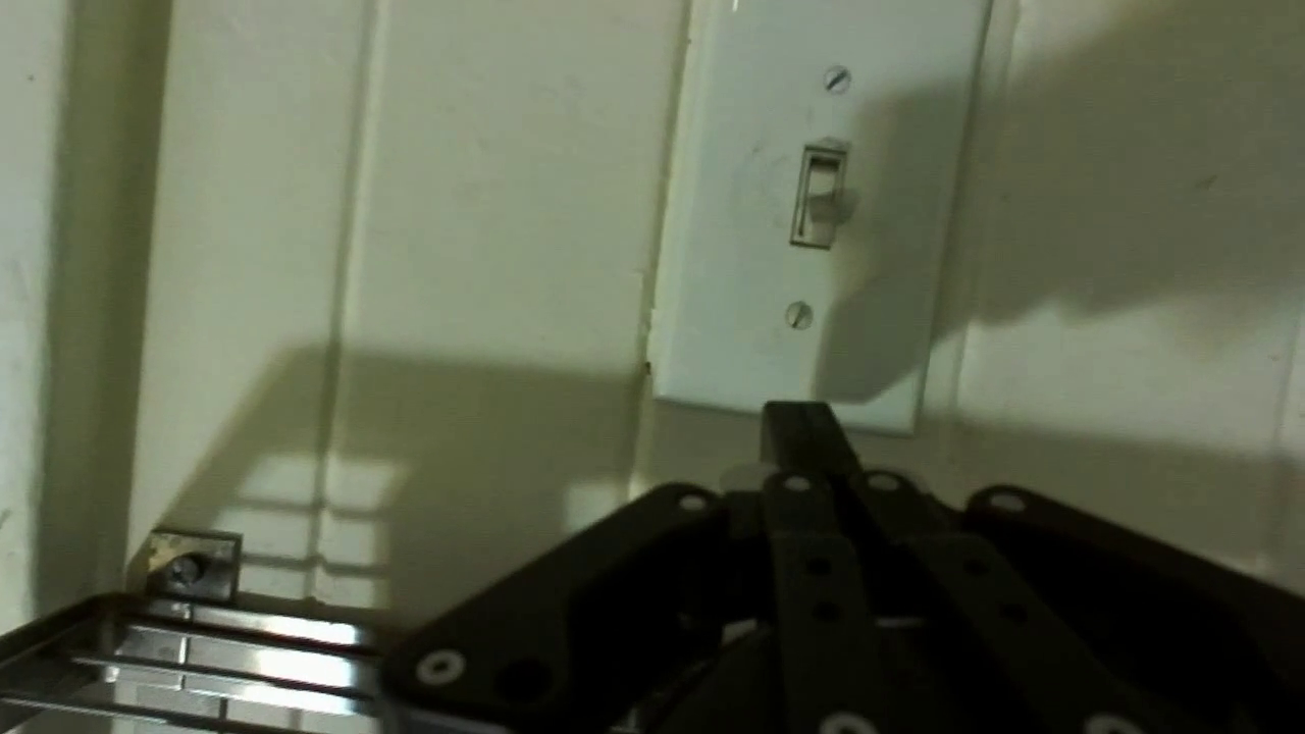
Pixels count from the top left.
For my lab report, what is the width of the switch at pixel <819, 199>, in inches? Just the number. 0.5
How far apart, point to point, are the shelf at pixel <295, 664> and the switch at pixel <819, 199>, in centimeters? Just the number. 18.6
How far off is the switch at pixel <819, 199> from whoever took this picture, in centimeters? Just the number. 19.3
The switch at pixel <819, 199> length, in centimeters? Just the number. 2.6
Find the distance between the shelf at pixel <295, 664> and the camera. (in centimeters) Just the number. 20.2
